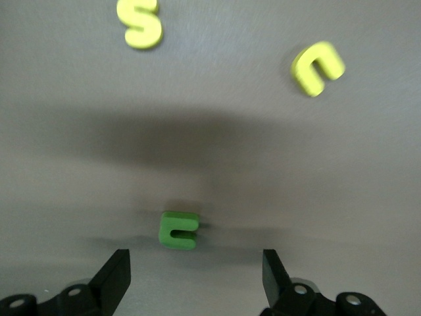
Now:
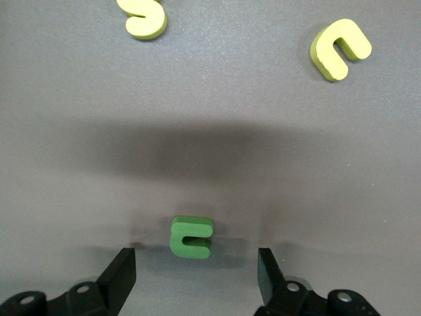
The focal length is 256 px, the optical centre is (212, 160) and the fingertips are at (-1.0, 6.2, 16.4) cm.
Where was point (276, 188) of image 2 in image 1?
[258, 180]
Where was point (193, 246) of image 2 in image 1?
[180, 238]
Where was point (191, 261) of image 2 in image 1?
[178, 251]
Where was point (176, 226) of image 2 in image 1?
[165, 220]
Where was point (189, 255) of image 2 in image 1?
[176, 246]
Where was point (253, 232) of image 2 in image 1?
[237, 222]
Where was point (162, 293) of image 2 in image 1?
[149, 281]
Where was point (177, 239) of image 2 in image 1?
[165, 232]
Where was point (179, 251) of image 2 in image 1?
[167, 243]
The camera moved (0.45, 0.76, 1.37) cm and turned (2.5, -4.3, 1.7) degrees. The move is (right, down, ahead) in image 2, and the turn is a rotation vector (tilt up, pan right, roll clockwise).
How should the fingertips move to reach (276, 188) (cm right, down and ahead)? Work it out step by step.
Same point in image 1: (258, 180)
Lens distortion: small
Corrected for the turn = (258, 180) rotated by (-2.5, 4.3, -1.7) degrees = (279, 190)
Parallax in x = 279 - 276 = 3 px, too small to triangulate
Estimated depth: about 14.8 cm
Right of the camera = (x - centre x) * depth / focal length = (276 - 212) * 14.8 / 256 = 3.7 cm
Down from the camera = (y - centre y) * depth / focal length = (188 - 160) * 14.8 / 256 = 1.6 cm
Offset = (right, down, depth) - fingertips = (3.7, 1.6, 14.8) - (-1.0, 6.2, 16.4) = (4.7, -4.6, -1.6) cm
Between the fingers? no
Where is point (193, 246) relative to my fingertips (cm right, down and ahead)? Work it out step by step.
Same point in image 1: (180, 238)
Lens distortion: small
Corrected for the turn = (180, 238) rotated by (-2.5, 4.3, -1.7) degrees = (202, 250)
Parallax in x = 202 - 193 = 9 px, too small to triangulate
Estimated depth: about 14.8 cm
Right of the camera = (x - centre x) * depth / focal length = (193 - 212) * 14.8 / 256 = -1.1 cm
Down from the camera = (y - centre y) * depth / focal length = (246 - 160) * 14.8 / 256 = 5.0 cm
Offset = (right, down, depth) - fingertips = (-1.1, 5.0, 14.8) - (-1.0, 6.2, 16.4) = (-0.1, -1.2, -1.6) cm
Between the fingers? maybe
